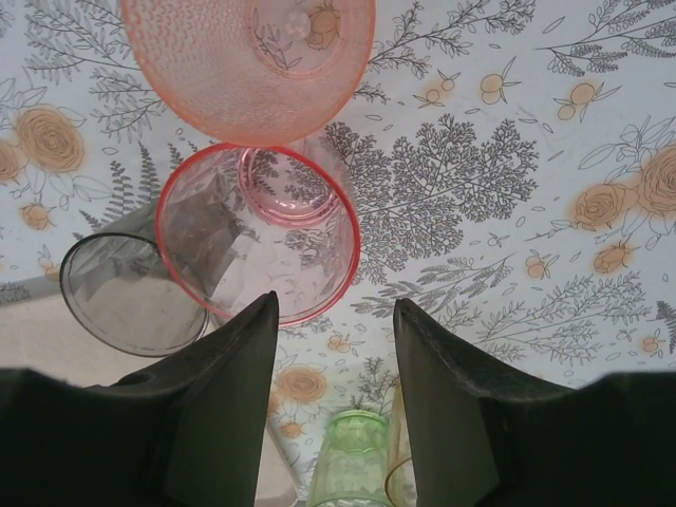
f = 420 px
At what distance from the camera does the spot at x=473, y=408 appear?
61 millimetres.
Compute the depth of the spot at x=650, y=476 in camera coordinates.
Around 32 millimetres.
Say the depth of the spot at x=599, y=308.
About 277 millimetres.
